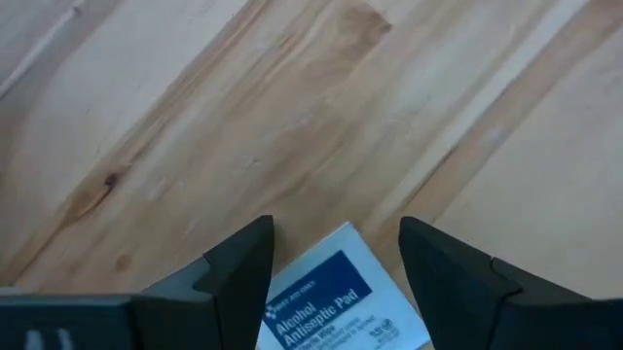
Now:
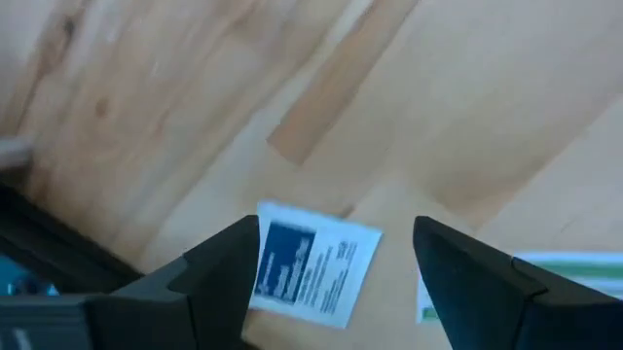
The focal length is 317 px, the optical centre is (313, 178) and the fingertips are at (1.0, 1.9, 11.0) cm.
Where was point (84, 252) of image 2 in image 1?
out of view
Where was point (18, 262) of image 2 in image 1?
out of view
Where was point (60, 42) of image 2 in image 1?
[99, 192]
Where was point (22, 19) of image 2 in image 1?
[65, 171]
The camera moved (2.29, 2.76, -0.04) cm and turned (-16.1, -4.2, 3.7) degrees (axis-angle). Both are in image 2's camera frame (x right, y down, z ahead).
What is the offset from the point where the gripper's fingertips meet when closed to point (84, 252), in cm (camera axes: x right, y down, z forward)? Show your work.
In image 1: out of view, so can't triangulate
Estimated depth ≈ 13.0 cm
Right of the camera ≈ -9.6 cm
Down from the camera ≈ 3.1 cm
From the fingertips = (right, down, depth) - fingertips = (-9.6, 3.1, 13.0) - (1.0, 1.9, 11.0) = (-10.6, 1.2, 2.0) cm
Between the fingers? no
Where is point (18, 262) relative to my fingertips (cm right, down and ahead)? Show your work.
In image 1: out of view, so can't triangulate
Estimated depth ≈ 11.8 cm
Right of the camera ≈ -11.2 cm
Down from the camera ≈ 3.2 cm
From the fingertips = (right, down, depth) - fingertips = (-11.2, 3.2, 11.8) - (1.0, 1.9, 11.0) = (-12.2, 1.3, 0.8) cm
Between the fingers? no
